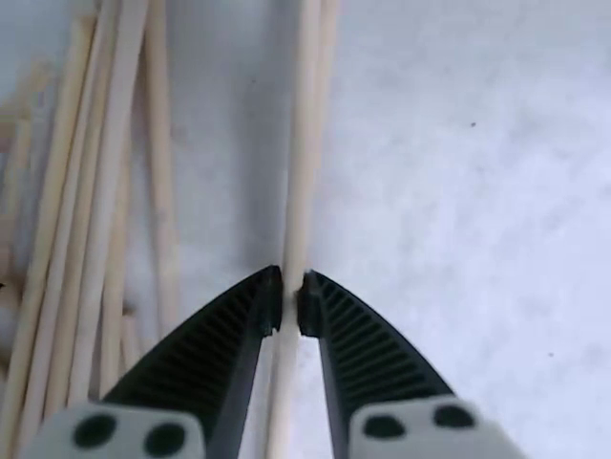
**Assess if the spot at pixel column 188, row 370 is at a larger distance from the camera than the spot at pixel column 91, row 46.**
No.

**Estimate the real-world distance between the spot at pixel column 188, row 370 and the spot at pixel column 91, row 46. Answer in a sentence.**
Going straight from the spot at pixel column 188, row 370 to the spot at pixel column 91, row 46 covers 0.091 meters.

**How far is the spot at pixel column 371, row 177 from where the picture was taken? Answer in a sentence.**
Along the camera's viewing axis, the spot at pixel column 371, row 177 is 0.125 meters out.

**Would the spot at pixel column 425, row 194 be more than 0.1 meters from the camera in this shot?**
Yes.

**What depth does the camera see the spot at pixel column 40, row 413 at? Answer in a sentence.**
In this image, the depth of the spot at pixel column 40, row 413 is roughly 0.135 meters.

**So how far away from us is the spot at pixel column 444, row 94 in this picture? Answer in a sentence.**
Looking through the camera, the spot at pixel column 444, row 94 is about 0.118 meters away.

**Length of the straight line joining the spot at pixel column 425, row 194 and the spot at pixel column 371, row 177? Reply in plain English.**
Straight-line distance, the spot at pixel column 425, row 194 to the spot at pixel column 371, row 177: 0.016 meters.

